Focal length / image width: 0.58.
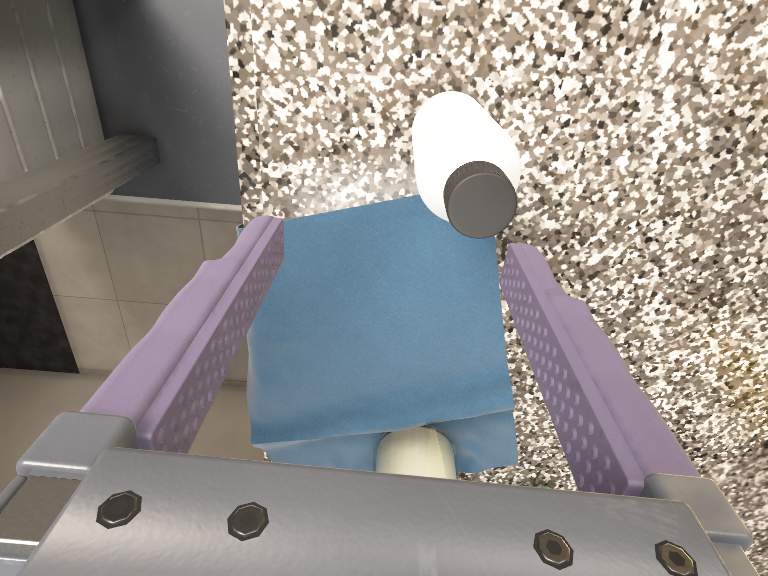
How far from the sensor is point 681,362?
0.432m

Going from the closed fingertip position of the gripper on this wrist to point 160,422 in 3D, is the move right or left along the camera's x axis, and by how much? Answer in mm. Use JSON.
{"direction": "left", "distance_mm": 43}

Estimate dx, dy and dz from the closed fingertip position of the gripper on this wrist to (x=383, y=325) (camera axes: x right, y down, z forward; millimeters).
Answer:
(-4, 48, 253)

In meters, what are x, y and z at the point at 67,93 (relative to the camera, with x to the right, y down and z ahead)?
(-0.589, -0.362, 0.846)

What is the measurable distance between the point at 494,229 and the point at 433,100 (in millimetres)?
144

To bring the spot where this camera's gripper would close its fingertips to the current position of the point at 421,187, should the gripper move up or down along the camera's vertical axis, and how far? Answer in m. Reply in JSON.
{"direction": "up", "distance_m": 0.038}

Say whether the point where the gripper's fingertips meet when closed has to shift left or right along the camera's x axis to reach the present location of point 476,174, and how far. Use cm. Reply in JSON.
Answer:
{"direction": "right", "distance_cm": 3.4}

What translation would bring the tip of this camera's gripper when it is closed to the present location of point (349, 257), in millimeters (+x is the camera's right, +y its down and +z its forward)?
(-33, -12, 219)

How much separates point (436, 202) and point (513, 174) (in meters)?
0.039

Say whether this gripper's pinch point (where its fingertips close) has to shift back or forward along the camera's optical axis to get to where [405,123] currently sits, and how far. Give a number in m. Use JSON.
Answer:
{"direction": "forward", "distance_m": 0.163}

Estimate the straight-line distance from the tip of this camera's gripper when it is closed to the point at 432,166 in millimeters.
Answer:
73

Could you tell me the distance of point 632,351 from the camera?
42.8 centimetres

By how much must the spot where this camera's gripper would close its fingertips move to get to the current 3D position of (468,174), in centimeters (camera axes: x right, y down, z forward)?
(3.2, -3.4, 2.3)

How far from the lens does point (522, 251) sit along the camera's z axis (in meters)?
0.158

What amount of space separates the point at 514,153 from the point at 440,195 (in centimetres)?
4.2

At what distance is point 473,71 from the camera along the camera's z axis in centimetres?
31.2

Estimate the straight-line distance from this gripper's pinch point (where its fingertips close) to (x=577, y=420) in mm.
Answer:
90

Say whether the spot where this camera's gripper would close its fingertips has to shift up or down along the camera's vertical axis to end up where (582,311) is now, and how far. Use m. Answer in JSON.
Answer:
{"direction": "down", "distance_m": 0.020}

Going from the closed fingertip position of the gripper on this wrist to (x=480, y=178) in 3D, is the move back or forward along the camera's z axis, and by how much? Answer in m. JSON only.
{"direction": "forward", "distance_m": 0.021}

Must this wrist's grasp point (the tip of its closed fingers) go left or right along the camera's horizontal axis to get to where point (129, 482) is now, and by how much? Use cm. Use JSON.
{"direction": "left", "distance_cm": 3.6}
